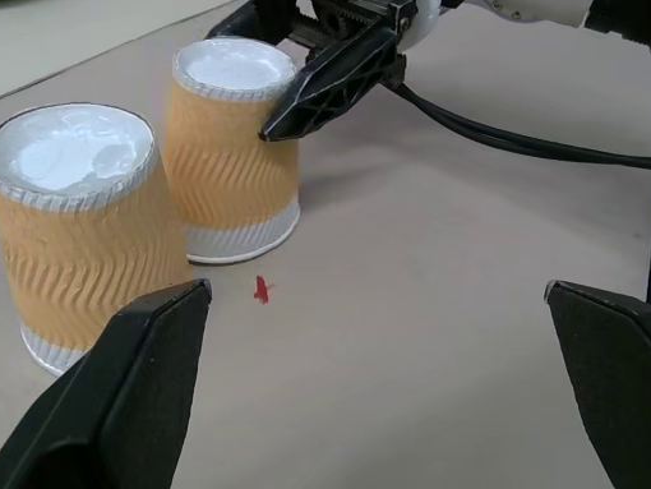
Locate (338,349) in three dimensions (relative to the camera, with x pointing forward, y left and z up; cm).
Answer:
(22.2, -0.6, -4.7)

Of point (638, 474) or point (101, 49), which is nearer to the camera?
point (638, 474)

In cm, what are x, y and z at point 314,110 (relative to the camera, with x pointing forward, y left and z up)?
(21.8, 0.4, 5.7)

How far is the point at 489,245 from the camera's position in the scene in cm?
28.3

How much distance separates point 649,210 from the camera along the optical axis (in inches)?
13.02

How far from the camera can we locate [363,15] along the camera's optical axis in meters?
0.239

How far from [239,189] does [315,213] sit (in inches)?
2.59

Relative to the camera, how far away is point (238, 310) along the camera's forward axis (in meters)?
0.231

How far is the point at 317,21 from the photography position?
268 millimetres

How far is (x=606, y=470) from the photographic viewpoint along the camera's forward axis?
7.9cm

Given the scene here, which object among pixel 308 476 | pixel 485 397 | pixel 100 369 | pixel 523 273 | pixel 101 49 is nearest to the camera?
pixel 100 369

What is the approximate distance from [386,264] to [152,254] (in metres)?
0.121

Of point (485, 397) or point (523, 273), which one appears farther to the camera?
point (523, 273)

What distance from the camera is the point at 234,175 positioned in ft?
0.731

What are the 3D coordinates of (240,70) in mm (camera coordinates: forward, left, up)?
(212, 35, 72)

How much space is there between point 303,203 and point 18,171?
0.156m

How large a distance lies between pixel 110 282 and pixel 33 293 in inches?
1.00

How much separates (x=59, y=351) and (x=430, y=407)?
14.9 centimetres

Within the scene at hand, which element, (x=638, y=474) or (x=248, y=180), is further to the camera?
(x=248, y=180)

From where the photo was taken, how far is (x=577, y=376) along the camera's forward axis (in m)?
0.089

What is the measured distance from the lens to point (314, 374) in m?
0.212

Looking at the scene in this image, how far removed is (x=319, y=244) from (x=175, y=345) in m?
0.188

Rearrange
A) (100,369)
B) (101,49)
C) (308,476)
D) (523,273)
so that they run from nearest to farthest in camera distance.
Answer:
(100,369) → (308,476) → (523,273) → (101,49)
